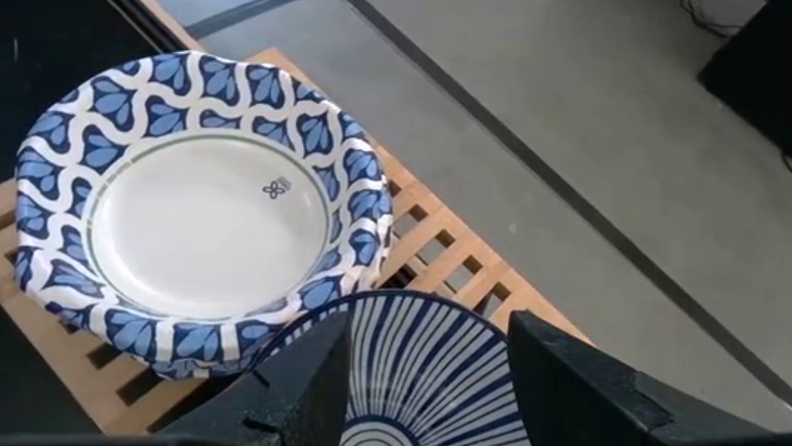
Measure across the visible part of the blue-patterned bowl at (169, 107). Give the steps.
Physical size ~ 17.9 cm
Opposite edges: (45, 306), (339, 109)
Apparent size = sqrt((339 - 45)**2 + (306 - 109)**2) = 354 px
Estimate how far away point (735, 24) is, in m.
2.336
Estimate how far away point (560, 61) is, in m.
2.074
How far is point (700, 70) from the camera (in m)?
2.222
